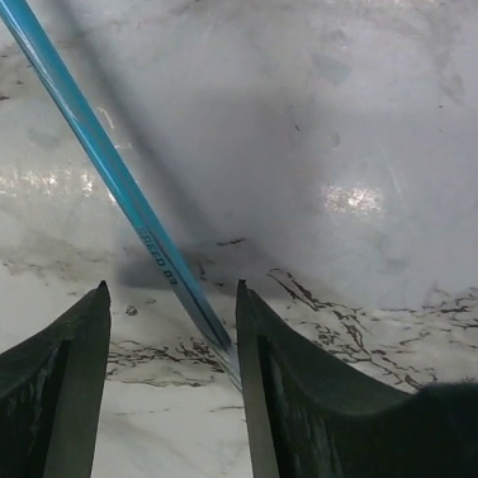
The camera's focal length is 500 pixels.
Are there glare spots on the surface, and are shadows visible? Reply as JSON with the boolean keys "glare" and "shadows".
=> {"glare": true, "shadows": true}
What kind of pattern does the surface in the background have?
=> It has a marble-like pattern, with dark brown, branching veins on a pale background.
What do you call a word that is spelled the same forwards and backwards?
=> A palindrome
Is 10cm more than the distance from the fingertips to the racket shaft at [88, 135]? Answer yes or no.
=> Yes.
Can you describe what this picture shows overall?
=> Two dark gripper fingers reach in from the bottom of the view over a pale, glossy surface. A thin blue rod runs diagonally from the upper left down to the right-hand finger. Soft shadows and a few bright reflections lie across the surface.
